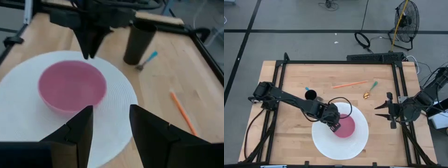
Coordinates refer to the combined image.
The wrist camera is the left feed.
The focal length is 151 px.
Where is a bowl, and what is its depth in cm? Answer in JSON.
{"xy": [72, 86], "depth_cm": 38.7}
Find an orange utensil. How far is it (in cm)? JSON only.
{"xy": [183, 118], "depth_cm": 39.9}
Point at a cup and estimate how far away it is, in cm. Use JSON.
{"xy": [140, 43], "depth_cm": 44.5}
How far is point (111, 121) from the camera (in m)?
0.362
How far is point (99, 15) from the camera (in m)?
0.278
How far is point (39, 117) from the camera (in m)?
0.342
